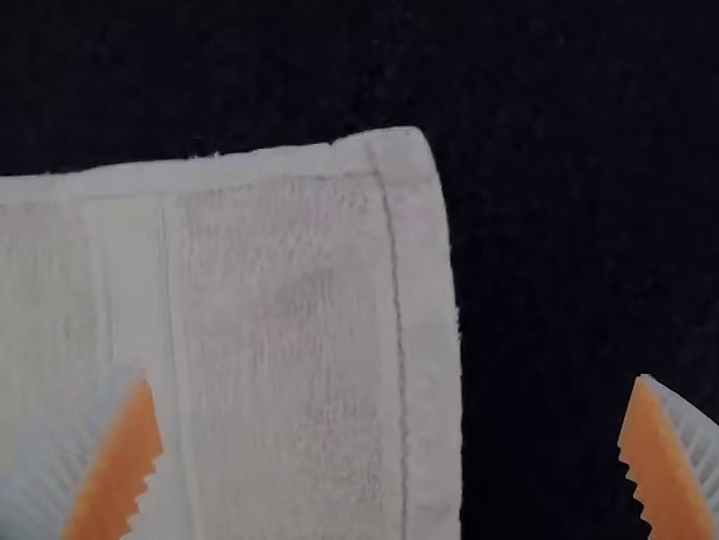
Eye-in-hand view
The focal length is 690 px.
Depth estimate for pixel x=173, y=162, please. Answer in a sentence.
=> The z-distance from the camera to pixel x=173, y=162 is 16.8 cm.
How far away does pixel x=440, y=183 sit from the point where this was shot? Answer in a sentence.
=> Relative to the camera, pixel x=440, y=183 sits at a depth of 16.6 cm.
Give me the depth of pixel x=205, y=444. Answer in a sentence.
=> Measured from the camera, pixel x=205, y=444 is 16.5 cm away.
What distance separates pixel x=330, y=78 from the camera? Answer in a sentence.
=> Seen from the camera, pixel x=330, y=78 lies at a depth of 16.8 cm.
